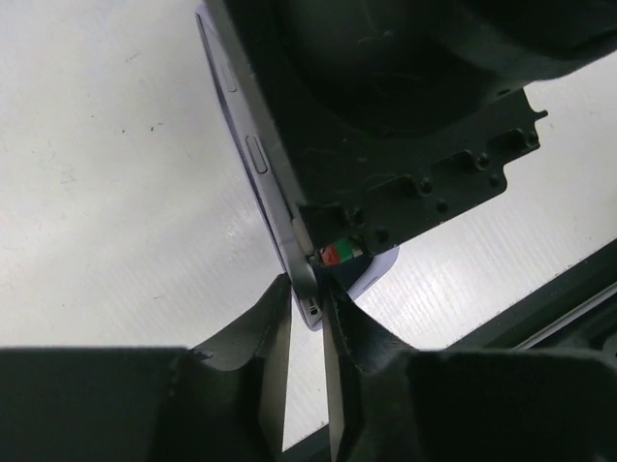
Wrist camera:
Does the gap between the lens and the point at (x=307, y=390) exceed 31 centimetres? no
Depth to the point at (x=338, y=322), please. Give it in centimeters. I'd estimate 9.4 centimetres.
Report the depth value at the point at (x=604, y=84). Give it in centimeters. 24.0 centimetres.
